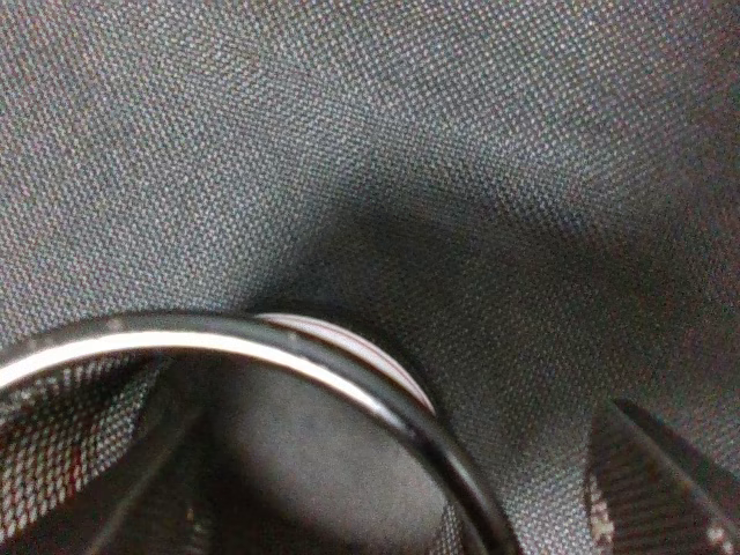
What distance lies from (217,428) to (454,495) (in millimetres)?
97

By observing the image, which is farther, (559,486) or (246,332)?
(559,486)

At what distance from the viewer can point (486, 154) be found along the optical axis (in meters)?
0.172

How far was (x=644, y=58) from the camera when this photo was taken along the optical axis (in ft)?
0.559

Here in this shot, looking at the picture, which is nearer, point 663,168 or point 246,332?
point 246,332

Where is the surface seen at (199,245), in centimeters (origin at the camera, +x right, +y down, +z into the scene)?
(-4.2, -0.7, 17.5)

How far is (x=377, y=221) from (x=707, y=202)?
0.079 m

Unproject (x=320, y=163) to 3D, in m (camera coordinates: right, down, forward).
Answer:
(-0.012, -0.027, 0.173)

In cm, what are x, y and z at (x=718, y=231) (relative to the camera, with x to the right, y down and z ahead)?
(8.4, -1.0, 17.0)

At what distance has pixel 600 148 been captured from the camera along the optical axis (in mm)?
170

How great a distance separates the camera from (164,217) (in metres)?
0.175

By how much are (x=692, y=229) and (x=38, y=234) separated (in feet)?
0.523

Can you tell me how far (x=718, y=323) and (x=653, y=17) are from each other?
7.5cm

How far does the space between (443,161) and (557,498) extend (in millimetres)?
87

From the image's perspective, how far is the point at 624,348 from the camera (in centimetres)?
17.2

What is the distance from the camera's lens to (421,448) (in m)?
0.082

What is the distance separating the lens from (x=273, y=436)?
0.168 metres

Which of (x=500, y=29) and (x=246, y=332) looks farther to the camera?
(x=500, y=29)

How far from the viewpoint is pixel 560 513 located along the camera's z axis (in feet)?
0.567

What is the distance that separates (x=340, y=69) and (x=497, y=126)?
0.134ft

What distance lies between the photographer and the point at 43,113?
176 mm
